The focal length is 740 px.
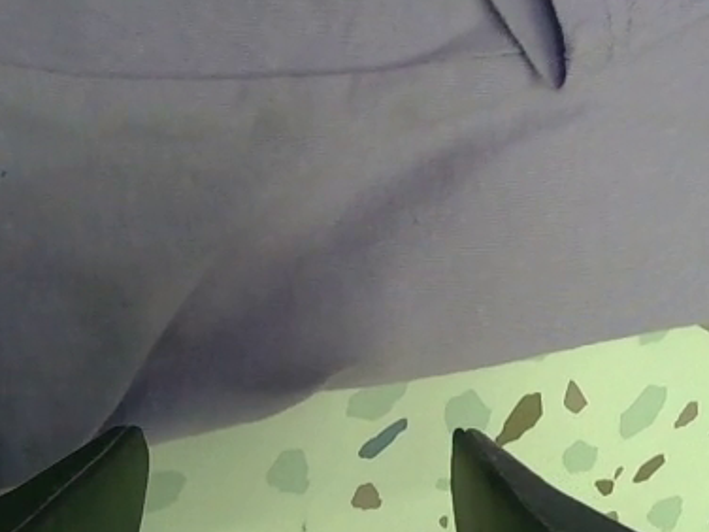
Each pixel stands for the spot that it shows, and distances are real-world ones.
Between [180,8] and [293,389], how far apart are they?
0.092 m

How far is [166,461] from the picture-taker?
0.177 metres

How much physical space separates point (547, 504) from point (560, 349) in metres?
0.121

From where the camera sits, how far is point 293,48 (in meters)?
0.156

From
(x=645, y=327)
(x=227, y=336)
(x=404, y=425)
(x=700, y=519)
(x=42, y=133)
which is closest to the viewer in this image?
(x=42, y=133)

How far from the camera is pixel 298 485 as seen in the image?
0.196 m

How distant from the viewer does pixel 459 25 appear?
16.9cm

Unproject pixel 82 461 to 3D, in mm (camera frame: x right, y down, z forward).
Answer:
(-44, 32, 116)

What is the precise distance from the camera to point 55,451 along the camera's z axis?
15.1 cm

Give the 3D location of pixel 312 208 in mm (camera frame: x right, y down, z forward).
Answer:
(-10, -13, 170)

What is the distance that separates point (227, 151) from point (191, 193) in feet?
0.038

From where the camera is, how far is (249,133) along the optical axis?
15.8 cm

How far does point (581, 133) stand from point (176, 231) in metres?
0.105

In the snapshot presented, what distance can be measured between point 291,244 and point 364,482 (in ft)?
0.250

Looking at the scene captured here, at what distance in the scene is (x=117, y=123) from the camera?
0.147 m

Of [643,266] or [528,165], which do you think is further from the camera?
[643,266]

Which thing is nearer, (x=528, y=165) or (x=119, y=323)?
(x=119, y=323)

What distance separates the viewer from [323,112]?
163mm

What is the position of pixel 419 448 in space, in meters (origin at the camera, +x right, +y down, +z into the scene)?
(0.019, 0.052, 0.208)

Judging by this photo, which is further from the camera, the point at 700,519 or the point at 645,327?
the point at 700,519

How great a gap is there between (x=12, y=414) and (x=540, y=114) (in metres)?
0.139

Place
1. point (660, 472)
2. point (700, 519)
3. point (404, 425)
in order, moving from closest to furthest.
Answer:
point (404, 425) < point (660, 472) < point (700, 519)

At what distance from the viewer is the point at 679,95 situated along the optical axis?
20.0 cm
